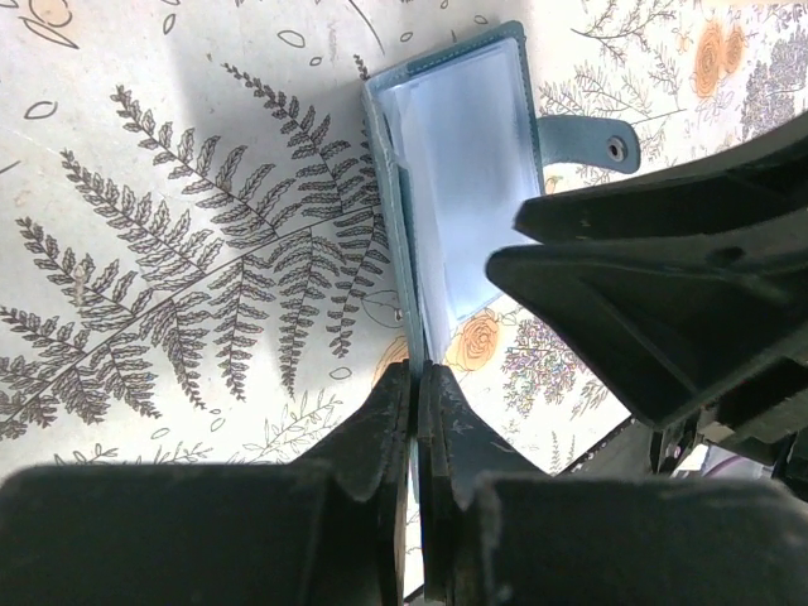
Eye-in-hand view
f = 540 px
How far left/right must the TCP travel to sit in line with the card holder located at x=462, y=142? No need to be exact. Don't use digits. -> fifteen millimetres right
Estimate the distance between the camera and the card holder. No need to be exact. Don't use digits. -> two hundred millimetres
